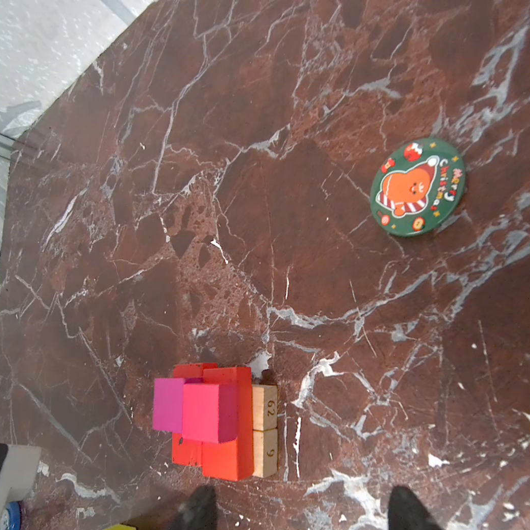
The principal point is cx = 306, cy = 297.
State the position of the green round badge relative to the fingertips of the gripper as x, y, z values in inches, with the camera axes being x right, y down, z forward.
(2.5, -4.4, 3.3)
